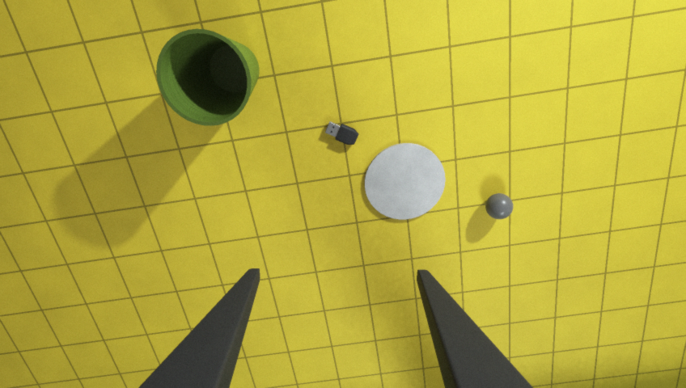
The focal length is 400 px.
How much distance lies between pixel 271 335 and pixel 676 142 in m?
0.508

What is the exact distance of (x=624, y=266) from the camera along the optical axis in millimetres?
478

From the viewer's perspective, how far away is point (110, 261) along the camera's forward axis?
0.468 metres

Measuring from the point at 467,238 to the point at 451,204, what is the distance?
48 millimetres

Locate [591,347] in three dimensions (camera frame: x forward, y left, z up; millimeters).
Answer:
(524, -325, -200)

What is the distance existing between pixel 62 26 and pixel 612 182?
57.6 cm

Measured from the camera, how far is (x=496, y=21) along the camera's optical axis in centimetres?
37.5

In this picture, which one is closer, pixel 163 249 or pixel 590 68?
pixel 590 68

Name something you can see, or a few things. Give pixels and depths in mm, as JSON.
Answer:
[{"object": "ball", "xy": [499, 206], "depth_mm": 418}, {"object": "cup", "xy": [206, 76], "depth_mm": 377}, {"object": "plug", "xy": [342, 132], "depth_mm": 404}, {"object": "coaster", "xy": [404, 181], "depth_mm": 430}]

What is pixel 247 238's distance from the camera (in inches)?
18.06

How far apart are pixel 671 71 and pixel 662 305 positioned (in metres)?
0.291

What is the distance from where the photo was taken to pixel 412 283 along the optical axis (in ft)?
1.587

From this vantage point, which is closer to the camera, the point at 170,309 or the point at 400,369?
the point at 170,309

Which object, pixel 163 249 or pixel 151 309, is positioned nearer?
pixel 163 249

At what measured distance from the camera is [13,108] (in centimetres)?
40.1

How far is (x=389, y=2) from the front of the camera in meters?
0.368

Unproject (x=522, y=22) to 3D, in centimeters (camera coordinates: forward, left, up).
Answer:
(37.6, -16.8, 16.1)

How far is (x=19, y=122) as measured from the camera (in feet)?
1.333
